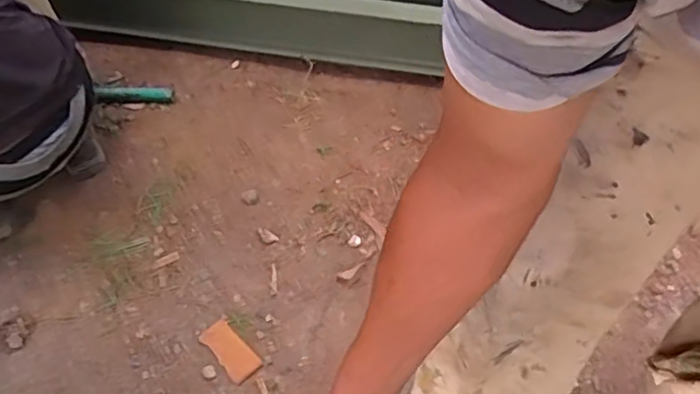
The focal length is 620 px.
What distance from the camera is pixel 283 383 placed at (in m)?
1.069

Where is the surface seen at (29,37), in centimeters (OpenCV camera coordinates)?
(-55.5, -27.6, 109.5)

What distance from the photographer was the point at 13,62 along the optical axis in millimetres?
1049

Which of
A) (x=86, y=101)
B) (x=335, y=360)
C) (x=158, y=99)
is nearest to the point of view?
(x=335, y=360)

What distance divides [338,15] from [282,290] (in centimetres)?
73.1

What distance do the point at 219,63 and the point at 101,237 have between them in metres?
0.607

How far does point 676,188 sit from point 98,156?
1211mm

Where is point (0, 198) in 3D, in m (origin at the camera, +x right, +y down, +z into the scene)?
(-0.633, 0.003, 1.144)

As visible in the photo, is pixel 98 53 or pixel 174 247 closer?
pixel 174 247

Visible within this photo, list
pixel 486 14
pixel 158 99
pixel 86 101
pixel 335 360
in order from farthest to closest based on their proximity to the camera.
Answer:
1. pixel 158 99
2. pixel 86 101
3. pixel 335 360
4. pixel 486 14

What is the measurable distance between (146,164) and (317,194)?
15.73 inches

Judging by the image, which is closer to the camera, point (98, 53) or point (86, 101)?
point (86, 101)

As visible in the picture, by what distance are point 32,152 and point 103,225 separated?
23.2 cm

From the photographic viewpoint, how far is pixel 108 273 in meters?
1.218

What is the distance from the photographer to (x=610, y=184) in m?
0.552

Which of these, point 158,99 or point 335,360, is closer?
point 335,360

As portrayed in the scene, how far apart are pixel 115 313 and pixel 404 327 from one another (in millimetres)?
847

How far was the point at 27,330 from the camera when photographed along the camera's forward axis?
1.140 meters

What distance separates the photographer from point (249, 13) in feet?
5.221

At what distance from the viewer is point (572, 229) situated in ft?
1.935

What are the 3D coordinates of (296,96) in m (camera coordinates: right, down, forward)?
(-0.135, -0.258, 1.598)

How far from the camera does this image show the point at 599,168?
0.548 m

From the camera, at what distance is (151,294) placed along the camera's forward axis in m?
1.186
